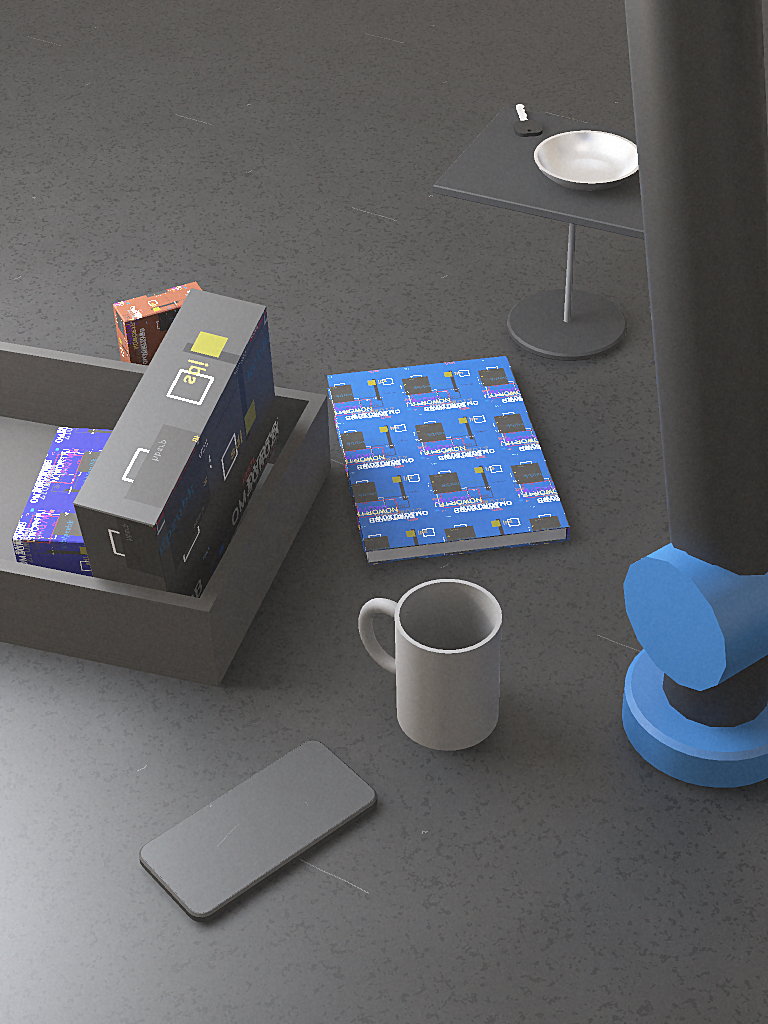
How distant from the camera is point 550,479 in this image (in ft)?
4.42

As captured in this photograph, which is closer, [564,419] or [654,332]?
[654,332]

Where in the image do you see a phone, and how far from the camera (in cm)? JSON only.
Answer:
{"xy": [257, 830], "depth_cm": 108.9}

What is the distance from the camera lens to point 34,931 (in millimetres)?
1042

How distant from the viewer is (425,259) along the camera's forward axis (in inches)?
64.24

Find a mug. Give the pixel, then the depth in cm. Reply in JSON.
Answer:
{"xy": [437, 680], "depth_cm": 110.5}

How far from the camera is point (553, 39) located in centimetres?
200.3

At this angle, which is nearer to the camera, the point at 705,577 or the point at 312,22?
the point at 705,577

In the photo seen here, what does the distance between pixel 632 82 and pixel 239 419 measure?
424mm

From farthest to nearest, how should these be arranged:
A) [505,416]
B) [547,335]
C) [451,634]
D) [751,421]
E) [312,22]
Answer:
[312,22]
[547,335]
[505,416]
[451,634]
[751,421]

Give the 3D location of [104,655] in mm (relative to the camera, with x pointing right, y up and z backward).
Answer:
(-203, -104, -1213)

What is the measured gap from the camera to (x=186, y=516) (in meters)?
1.16

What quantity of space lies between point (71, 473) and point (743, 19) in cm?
62.1

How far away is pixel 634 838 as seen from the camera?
108.8 centimetres

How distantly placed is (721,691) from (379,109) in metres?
0.99

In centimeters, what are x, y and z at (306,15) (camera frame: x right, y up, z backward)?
(-9.6, 61.5, -206.9)

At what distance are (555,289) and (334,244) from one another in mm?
234

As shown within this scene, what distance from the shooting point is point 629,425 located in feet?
4.67

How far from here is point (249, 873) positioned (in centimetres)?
106.3
